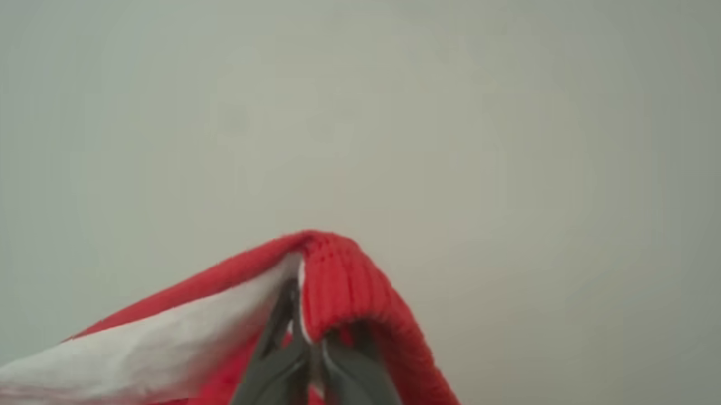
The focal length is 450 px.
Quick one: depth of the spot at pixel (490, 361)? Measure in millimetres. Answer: Roughly 331 millimetres from the viewpoint.
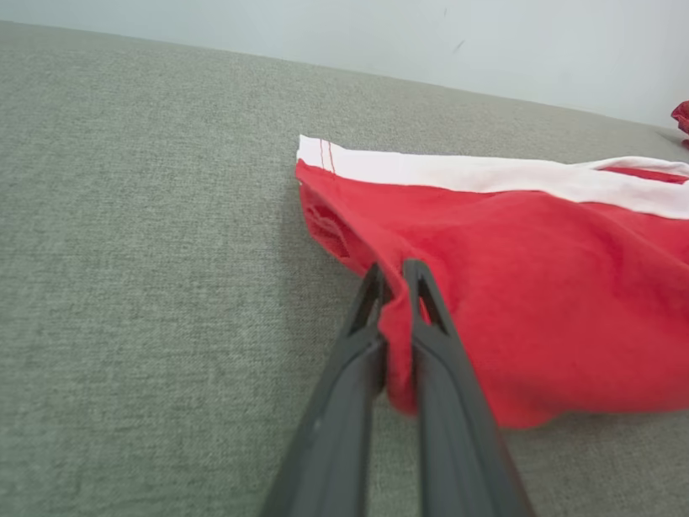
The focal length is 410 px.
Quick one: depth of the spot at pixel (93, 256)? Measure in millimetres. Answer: Roughly 156 millimetres from the viewpoint.
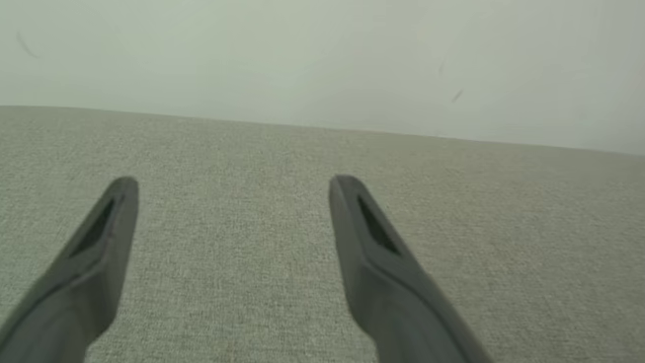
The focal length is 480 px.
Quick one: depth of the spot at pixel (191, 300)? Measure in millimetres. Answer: Roughly 239 millimetres from the viewpoint.
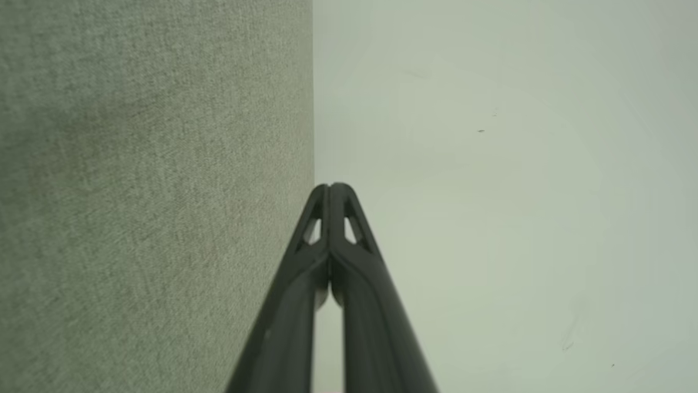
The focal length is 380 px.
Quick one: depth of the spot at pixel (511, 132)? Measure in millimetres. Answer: Roughly 397 millimetres from the viewpoint.
